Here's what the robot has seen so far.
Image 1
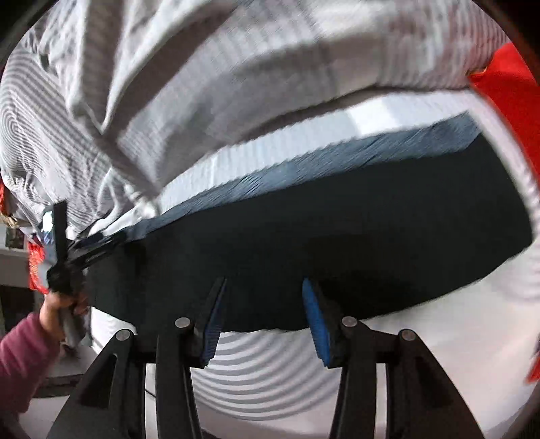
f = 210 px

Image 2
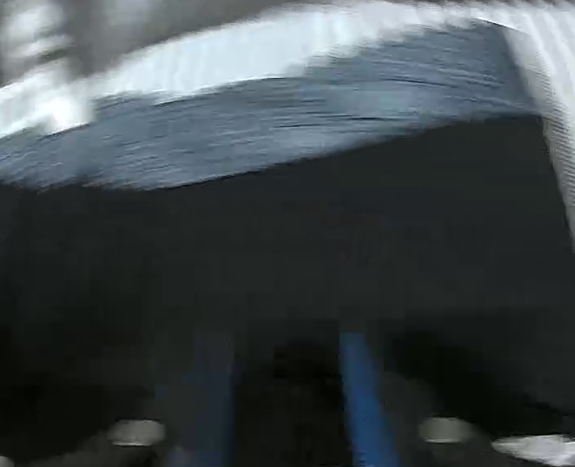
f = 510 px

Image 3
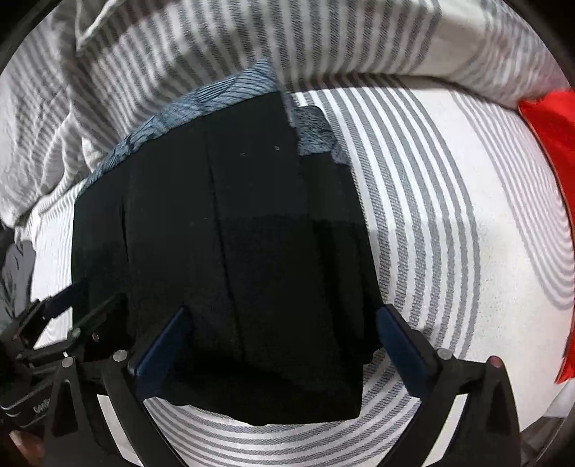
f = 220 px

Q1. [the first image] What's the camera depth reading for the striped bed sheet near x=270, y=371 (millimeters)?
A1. 176

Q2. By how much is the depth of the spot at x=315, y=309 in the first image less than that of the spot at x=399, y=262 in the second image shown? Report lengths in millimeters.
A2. 67

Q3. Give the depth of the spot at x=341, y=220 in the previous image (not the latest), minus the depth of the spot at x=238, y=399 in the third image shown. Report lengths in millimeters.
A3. 82

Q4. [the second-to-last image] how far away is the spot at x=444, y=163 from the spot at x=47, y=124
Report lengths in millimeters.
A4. 266

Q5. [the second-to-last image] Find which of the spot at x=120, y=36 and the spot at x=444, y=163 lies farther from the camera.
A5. spot at x=120, y=36

